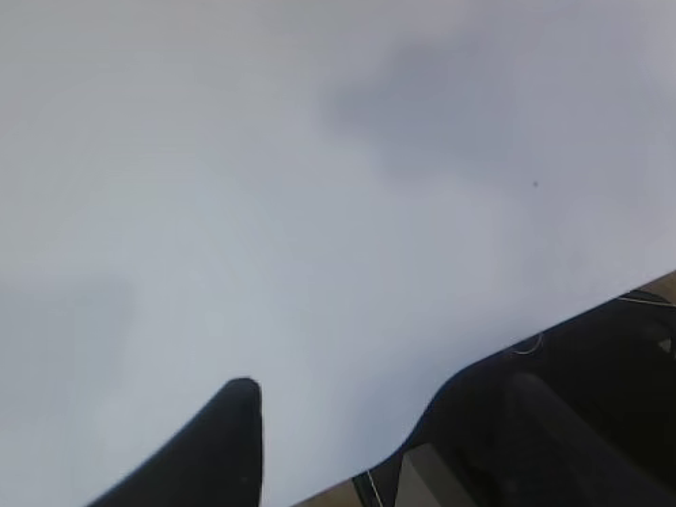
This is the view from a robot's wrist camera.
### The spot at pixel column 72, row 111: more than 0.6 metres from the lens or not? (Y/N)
N.

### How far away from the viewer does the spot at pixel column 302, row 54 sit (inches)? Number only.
13.1

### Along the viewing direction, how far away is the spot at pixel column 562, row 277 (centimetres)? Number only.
33.1

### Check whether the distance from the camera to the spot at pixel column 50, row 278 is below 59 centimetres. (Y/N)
Y.

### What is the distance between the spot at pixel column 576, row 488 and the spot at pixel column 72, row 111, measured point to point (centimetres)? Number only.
30.4

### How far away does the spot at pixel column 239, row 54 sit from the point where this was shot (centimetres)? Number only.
33.1

